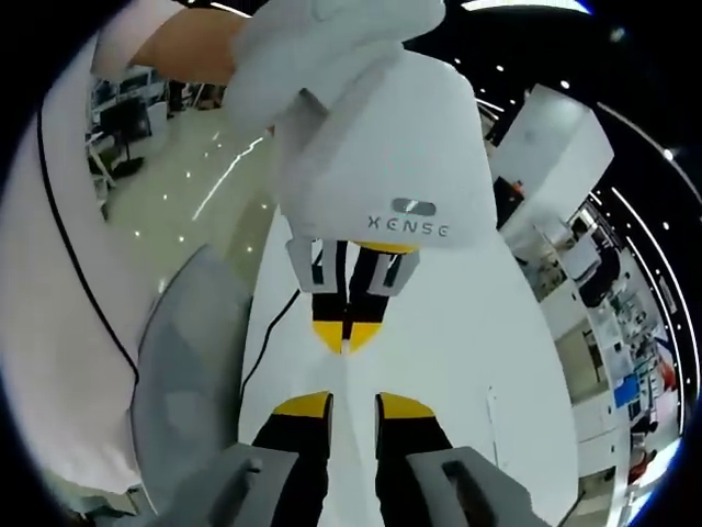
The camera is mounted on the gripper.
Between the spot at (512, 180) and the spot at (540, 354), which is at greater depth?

the spot at (512, 180)

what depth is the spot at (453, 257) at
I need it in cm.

79.2 centimetres

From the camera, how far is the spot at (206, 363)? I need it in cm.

31.1 centimetres

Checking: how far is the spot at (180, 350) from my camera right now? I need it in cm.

26.0 centimetres

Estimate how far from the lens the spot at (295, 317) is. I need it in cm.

45.4 centimetres

